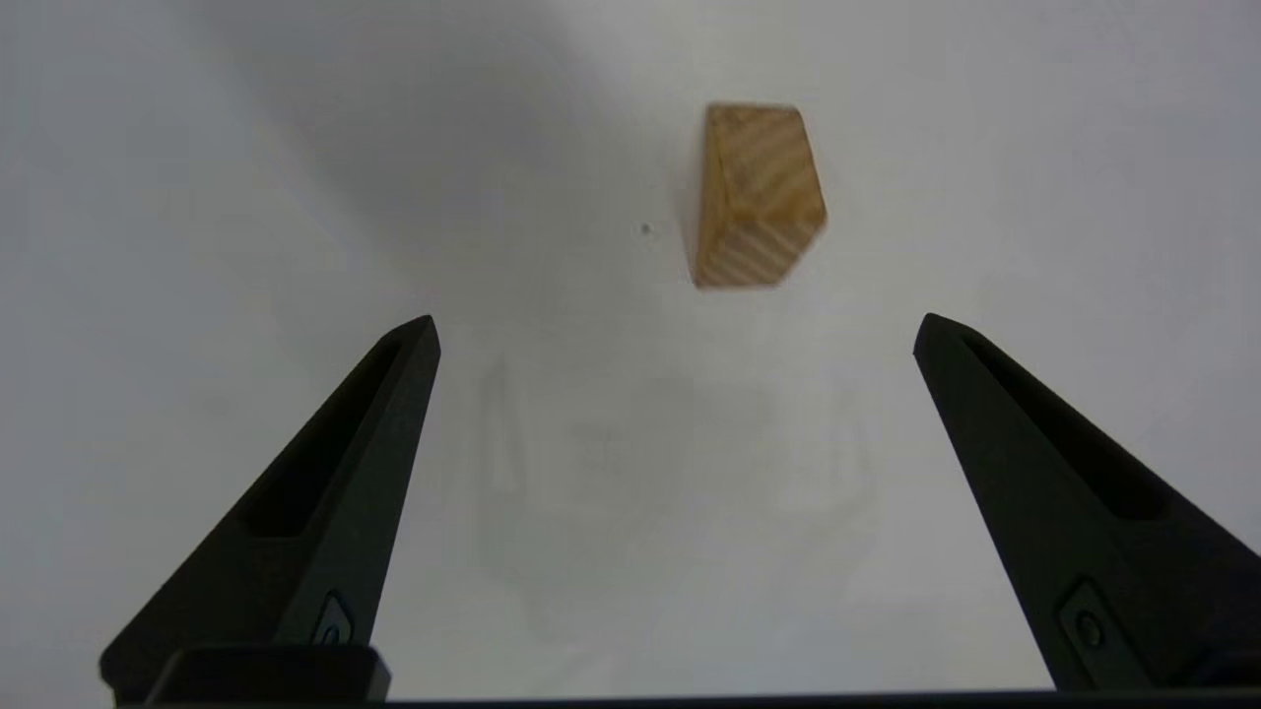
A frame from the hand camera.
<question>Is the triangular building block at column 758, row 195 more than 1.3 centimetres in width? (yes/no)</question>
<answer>yes</answer>
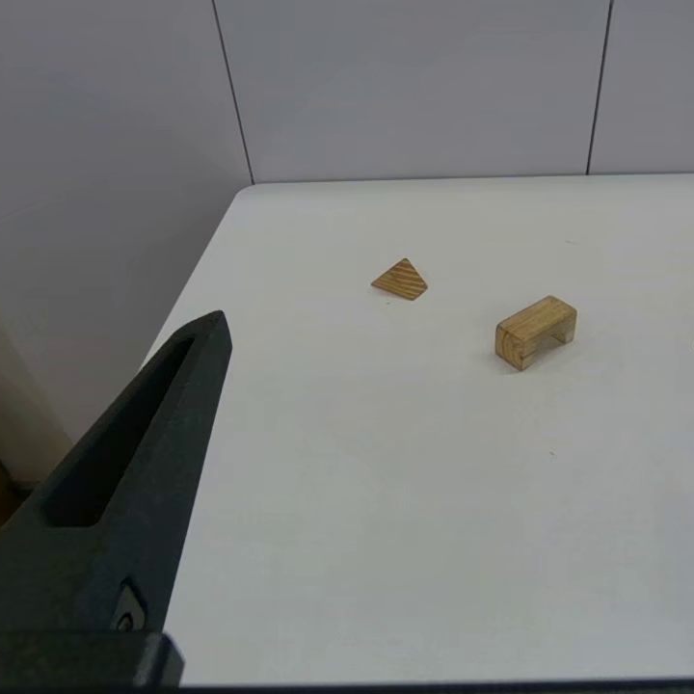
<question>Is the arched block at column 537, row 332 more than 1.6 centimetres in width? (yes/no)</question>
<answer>yes</answer>
